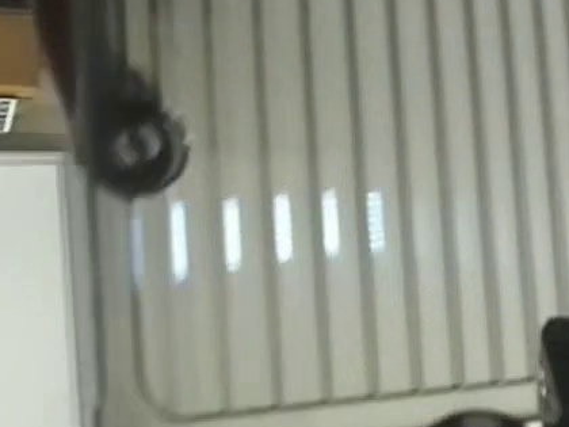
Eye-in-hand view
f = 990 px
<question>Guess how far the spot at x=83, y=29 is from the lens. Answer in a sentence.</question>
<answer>The distance between the lens and the spot at x=83, y=29 is 9.2 inches.</answer>
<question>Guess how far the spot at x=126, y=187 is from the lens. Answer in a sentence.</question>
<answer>The distance between the lens and the spot at x=126, y=187 is 9.1 inches.</answer>
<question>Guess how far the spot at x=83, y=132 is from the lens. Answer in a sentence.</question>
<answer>The distance between the lens and the spot at x=83, y=132 is 9.0 inches.</answer>
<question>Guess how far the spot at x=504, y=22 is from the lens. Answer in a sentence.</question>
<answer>The distance between the lens and the spot at x=504, y=22 is 10.7 inches.</answer>
